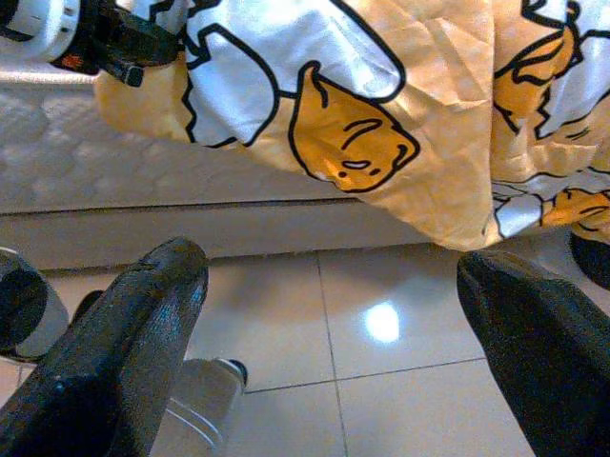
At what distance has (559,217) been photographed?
25.33 inches

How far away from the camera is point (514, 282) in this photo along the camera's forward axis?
7.7 centimetres

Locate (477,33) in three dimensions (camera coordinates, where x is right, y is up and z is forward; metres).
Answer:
(0.141, 0.157, 0.309)

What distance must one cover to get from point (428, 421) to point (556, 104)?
23.51 inches

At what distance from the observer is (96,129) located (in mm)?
369

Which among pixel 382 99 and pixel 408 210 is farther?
pixel 408 210

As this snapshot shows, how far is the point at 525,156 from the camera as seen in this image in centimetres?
43.6

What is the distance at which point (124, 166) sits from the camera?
425 mm

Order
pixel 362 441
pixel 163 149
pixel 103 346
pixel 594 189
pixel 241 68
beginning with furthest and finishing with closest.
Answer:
pixel 362 441 → pixel 594 189 → pixel 163 149 → pixel 241 68 → pixel 103 346

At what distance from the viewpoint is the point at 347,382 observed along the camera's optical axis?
2.418 ft

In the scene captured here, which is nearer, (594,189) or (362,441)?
(594,189)

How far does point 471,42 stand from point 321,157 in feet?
0.567

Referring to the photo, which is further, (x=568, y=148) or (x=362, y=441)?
(x=362, y=441)

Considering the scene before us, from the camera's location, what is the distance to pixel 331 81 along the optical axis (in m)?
0.335

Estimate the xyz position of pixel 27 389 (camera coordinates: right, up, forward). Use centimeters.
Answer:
(-4.0, -2.3, 5.6)

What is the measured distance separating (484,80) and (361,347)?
1.869ft

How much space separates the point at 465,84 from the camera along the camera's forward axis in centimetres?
33.5

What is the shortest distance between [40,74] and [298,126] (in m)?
0.221

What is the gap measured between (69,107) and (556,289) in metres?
0.394

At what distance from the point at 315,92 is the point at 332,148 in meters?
0.073

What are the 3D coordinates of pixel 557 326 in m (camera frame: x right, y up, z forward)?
(0.043, -0.017, 0.066)

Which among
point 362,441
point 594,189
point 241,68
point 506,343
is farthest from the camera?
point 362,441

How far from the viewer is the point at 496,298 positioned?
8.4 cm
